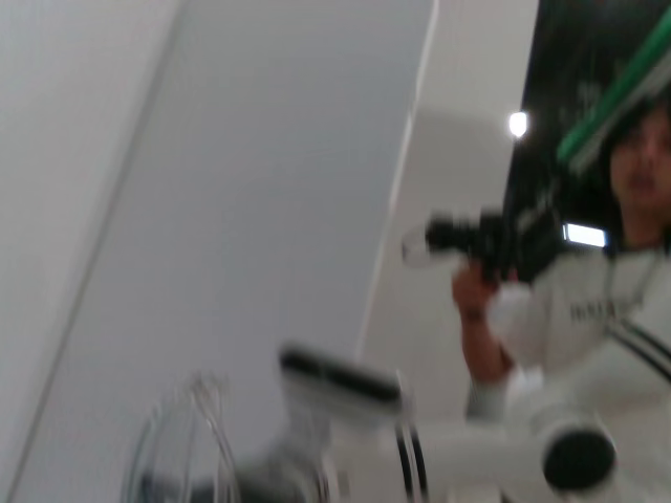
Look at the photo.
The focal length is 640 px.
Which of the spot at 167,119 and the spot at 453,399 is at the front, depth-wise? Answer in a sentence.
The closer one is the spot at 167,119.
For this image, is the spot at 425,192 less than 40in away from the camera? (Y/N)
N.
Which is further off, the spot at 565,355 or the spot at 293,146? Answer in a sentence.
The spot at 565,355 is further.
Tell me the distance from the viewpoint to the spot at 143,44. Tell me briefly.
Around 35.9in.
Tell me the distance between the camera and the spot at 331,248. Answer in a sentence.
The camera is 35.4in from the spot at 331,248.
